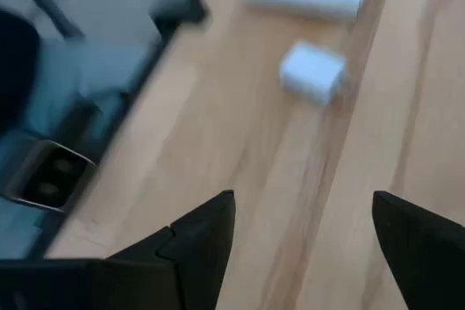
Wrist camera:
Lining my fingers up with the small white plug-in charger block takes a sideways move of 2 cm right.
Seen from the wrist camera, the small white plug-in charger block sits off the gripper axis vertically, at 4 cm up.
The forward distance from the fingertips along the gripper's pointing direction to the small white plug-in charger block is 14 cm.
